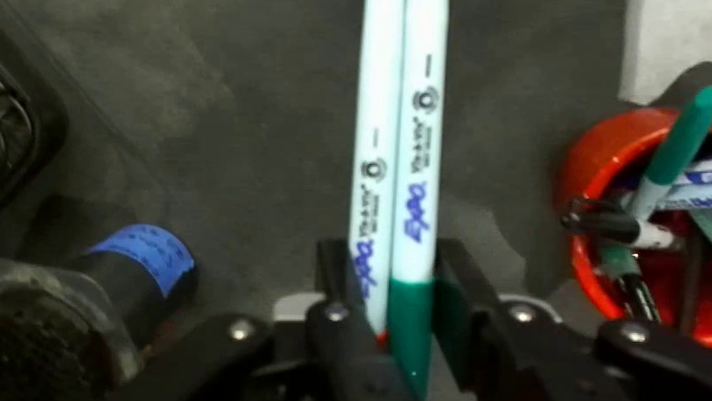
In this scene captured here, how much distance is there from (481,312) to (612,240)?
0.130 m

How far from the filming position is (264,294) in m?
0.383

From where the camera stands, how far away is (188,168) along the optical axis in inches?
14.51

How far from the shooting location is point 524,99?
33.7 centimetres

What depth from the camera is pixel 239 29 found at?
344mm

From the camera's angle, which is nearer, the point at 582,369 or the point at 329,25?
the point at 582,369

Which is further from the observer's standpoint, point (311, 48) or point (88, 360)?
point (311, 48)

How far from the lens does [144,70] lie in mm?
356

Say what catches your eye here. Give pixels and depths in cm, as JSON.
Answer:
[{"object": "red-ended marker", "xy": [380, 135], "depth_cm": 15.8}, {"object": "green-ended marker", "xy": [424, 119], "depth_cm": 15.8}]

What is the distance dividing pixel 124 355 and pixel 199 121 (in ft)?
0.474

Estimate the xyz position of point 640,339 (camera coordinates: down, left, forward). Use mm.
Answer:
(26, -51, 125)

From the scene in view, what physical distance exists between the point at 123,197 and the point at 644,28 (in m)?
0.291

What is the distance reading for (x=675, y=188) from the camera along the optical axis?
26.8 cm

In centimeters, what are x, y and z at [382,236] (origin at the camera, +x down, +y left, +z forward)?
(0.9, -0.6, 15.8)

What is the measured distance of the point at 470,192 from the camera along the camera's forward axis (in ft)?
1.155

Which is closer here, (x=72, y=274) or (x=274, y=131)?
(x=72, y=274)

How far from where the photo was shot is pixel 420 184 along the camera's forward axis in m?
0.157

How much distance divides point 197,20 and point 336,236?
0.142 meters
